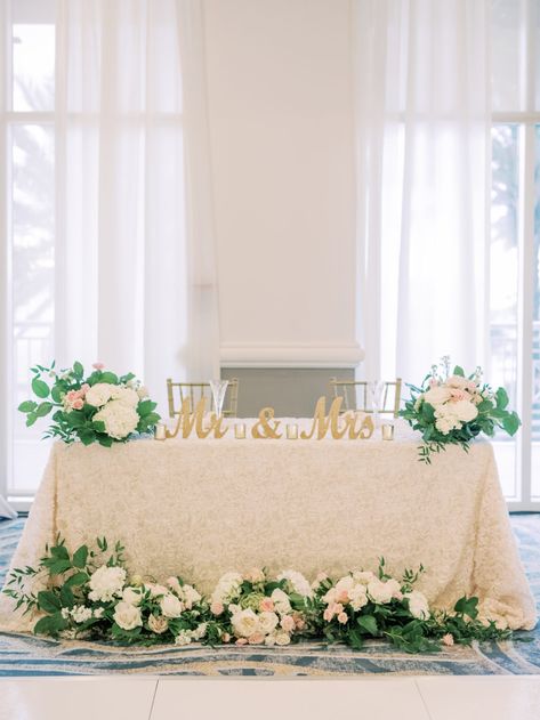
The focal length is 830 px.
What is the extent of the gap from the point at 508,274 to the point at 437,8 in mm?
1667

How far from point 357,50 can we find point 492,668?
141 inches

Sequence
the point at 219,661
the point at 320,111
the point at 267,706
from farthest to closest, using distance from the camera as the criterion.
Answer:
the point at 320,111 → the point at 219,661 → the point at 267,706

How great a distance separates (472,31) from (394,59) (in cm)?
48

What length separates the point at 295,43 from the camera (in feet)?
16.0

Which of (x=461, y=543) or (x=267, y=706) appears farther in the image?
(x=461, y=543)

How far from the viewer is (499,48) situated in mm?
5160

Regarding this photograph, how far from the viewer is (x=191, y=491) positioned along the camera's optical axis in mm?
2910

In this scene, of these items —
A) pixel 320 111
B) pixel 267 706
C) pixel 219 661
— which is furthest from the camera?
pixel 320 111

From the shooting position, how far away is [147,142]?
493 cm

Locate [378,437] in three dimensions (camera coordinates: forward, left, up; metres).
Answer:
(3.07, -0.40, -0.29)

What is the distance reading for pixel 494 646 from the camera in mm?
2750

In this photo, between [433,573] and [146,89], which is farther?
[146,89]

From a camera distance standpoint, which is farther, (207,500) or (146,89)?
(146,89)

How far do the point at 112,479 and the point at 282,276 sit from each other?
2282mm

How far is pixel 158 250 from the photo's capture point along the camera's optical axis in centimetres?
495

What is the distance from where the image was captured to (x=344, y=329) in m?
4.93

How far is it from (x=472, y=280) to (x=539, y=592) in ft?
6.72

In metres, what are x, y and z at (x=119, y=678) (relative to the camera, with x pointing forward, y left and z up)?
(2.04, 0.37, -0.78)

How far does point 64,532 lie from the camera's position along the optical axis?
2922 millimetres

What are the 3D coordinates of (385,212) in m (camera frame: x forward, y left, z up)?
(5.11, -0.71, 0.90)

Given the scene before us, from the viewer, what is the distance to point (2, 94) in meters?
5.14

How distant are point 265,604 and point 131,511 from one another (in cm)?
57
